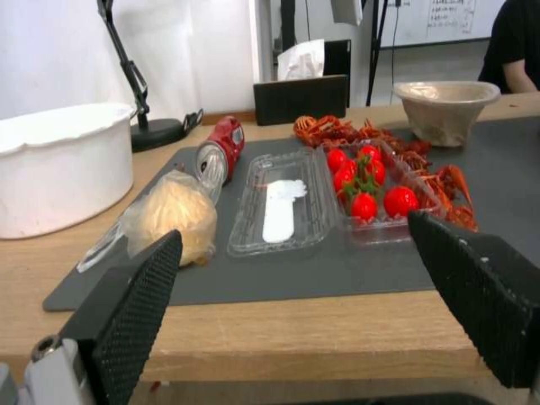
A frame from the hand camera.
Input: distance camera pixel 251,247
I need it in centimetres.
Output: roughly 27.1 cm
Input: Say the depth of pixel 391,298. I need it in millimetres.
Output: roughly 217 mm
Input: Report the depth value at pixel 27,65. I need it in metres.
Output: roughly 0.793 m
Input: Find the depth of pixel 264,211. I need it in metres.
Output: roughly 0.337 m
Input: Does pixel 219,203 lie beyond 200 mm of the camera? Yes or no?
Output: yes
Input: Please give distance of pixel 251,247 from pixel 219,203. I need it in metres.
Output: roughly 0.121 m
